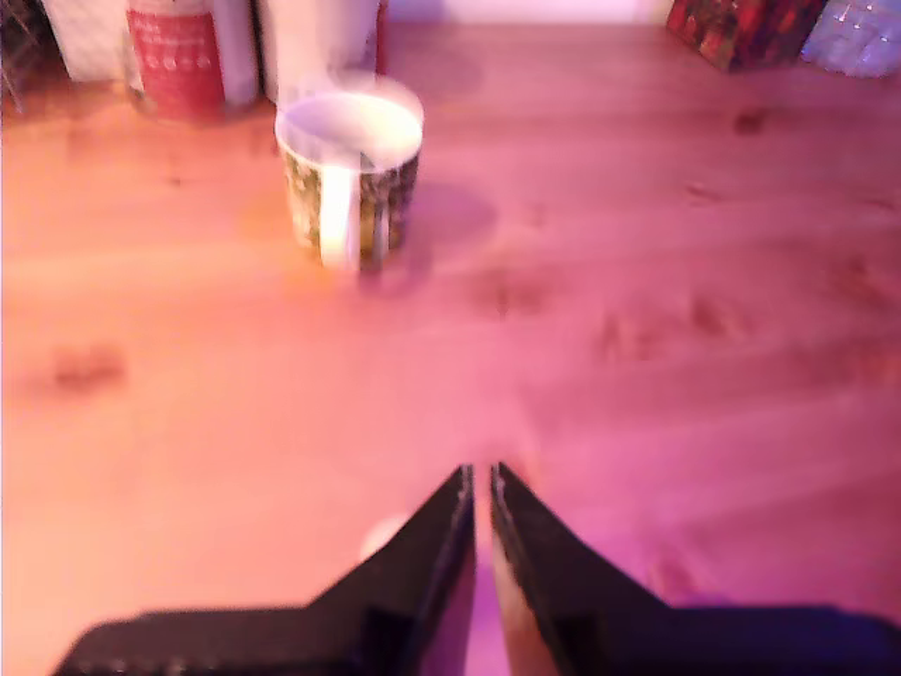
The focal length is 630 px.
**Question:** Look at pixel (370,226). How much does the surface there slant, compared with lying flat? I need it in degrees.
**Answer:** 87

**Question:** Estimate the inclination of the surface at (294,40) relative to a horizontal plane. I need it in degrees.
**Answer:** 90

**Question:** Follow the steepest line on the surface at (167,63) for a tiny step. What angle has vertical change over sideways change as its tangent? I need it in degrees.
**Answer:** 89

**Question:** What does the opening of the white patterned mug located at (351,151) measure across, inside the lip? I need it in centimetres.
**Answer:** 7.7

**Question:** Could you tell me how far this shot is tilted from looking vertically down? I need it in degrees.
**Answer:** 42

